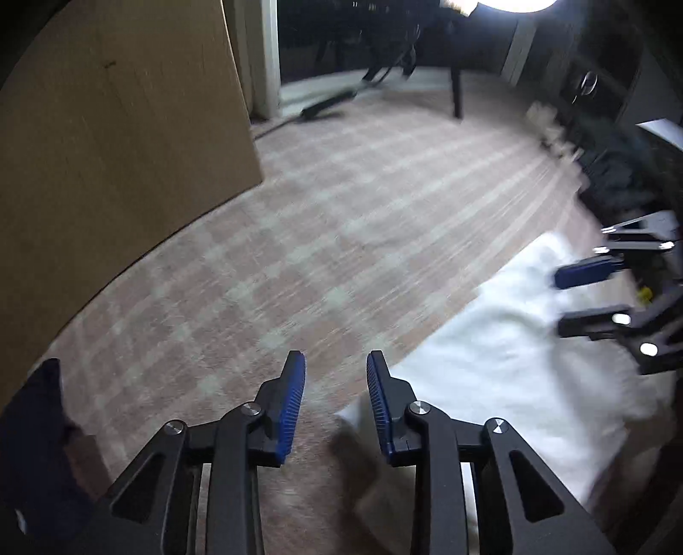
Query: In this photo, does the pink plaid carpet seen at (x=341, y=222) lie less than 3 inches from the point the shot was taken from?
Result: No
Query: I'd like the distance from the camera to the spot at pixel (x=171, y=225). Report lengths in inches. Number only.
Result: 6.6
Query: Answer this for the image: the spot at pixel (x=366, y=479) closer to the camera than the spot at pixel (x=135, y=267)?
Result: Yes
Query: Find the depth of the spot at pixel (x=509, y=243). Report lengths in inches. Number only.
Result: 7.3
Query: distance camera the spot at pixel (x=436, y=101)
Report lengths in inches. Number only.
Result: 12.0
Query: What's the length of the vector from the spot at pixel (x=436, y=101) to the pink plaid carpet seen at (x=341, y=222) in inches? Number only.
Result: 12.0
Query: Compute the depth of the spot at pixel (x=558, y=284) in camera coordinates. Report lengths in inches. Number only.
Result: 5.9
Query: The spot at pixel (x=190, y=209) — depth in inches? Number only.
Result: 6.8
